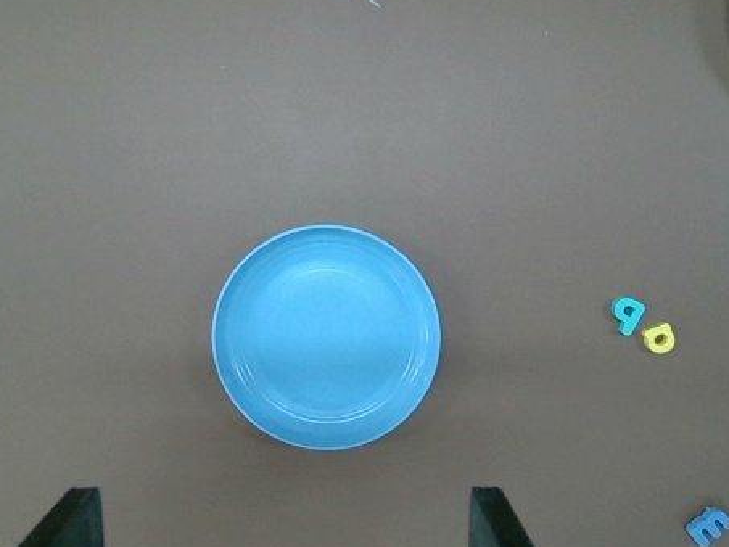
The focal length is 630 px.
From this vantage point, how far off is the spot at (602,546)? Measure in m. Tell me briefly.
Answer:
Seen from the camera, the spot at (602,546) lies at a depth of 0.59 meters.
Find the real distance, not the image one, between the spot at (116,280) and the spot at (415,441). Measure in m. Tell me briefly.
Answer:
From the spot at (116,280) to the spot at (415,441) it is 0.31 meters.
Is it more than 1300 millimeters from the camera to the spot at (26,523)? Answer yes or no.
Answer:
no
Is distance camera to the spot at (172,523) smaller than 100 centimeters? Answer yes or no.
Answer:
yes
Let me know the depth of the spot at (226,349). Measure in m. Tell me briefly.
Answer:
The camera is separated from the spot at (226,349) by 0.54 meters.
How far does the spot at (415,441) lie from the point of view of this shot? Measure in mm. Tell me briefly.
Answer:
The spot at (415,441) lies at roughly 575 millimeters from the camera.
